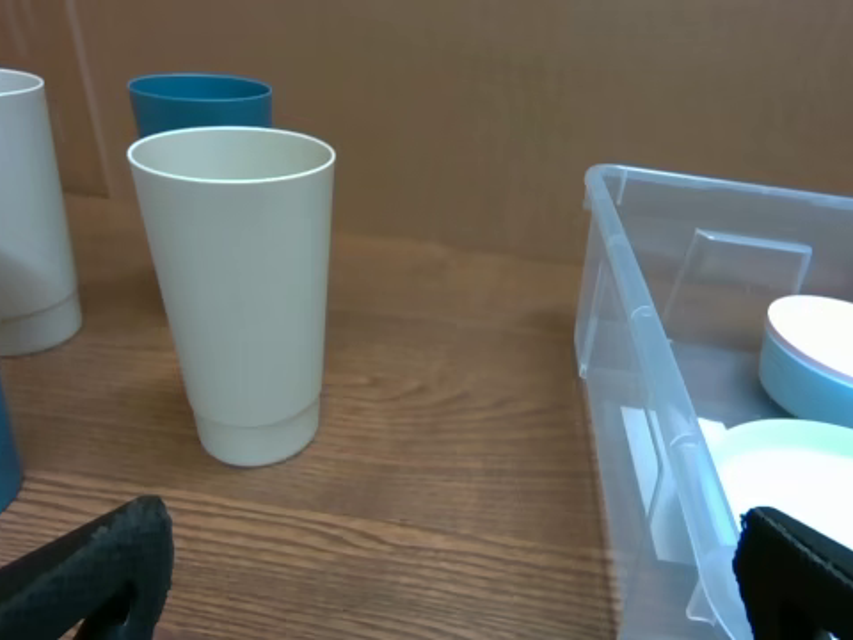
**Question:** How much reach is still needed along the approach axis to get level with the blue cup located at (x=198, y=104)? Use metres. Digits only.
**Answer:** 0.296

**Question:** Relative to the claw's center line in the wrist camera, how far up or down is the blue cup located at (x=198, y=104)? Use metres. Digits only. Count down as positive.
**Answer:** -0.038

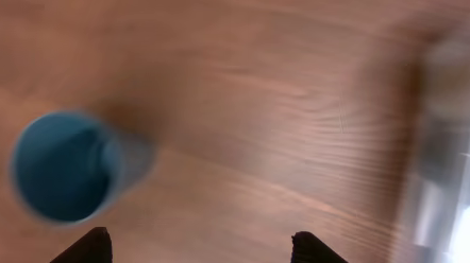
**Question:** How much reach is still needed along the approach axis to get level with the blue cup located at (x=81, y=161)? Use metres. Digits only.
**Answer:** 0.258

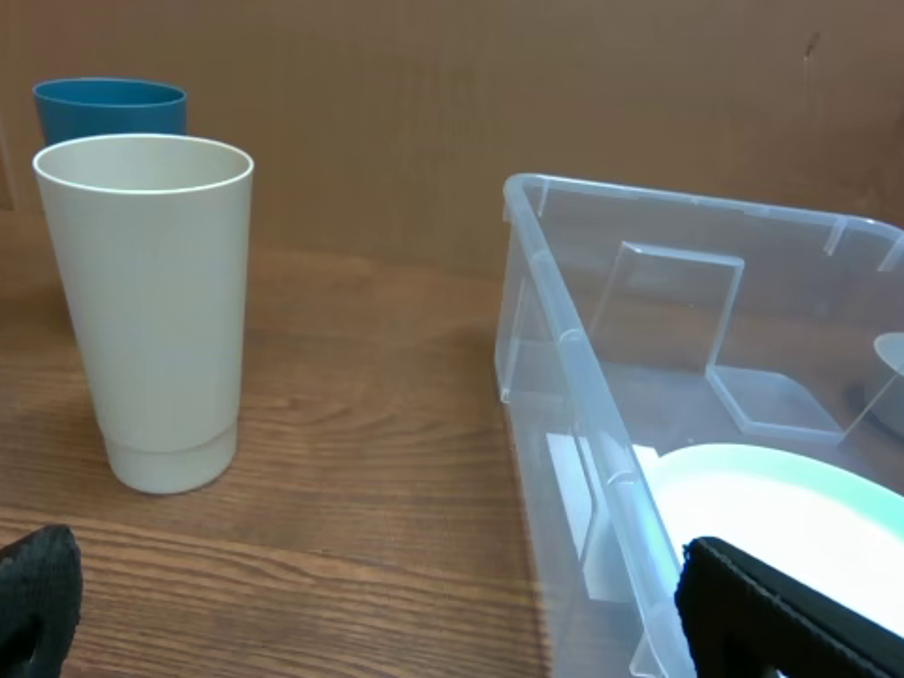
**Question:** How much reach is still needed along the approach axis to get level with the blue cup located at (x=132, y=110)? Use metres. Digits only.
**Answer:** 0.300

